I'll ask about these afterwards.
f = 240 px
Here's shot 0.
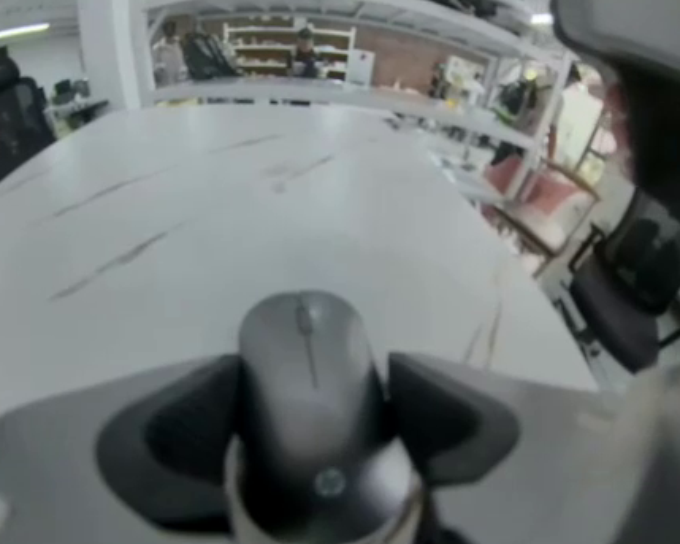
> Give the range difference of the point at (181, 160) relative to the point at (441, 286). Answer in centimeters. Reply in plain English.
Just about 6.3 cm.
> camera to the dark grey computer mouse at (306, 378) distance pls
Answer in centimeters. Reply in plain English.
It's roughly 8.4 cm from the lens.
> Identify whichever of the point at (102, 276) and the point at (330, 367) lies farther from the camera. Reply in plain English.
The point at (102, 276) is further.
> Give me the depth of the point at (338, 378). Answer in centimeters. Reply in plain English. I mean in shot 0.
I'd estimate 8.7 cm.
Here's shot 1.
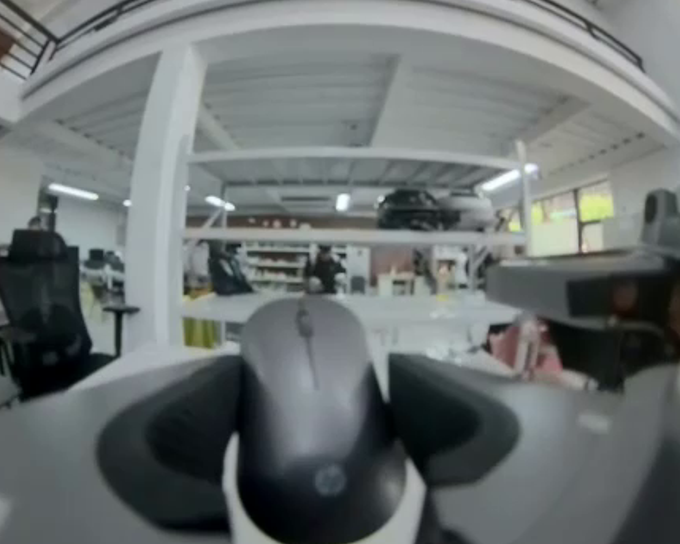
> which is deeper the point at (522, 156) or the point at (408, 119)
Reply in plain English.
The point at (408, 119) is more distant.
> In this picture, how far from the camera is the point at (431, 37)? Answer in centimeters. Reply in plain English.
The point at (431, 37) sits about 98.3 cm away.
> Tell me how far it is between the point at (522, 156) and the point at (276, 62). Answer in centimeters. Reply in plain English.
Roughly 187.7 cm in a straight line.
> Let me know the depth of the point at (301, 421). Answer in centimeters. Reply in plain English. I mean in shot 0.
It's 7.5 cm away.
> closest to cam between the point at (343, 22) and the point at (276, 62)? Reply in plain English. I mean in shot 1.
The point at (343, 22).
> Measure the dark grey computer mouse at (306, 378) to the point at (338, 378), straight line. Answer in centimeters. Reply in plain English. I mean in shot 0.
Best guess: 1.2 cm.
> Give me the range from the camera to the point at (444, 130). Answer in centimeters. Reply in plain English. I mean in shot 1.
Its depth is about 256.2 cm.
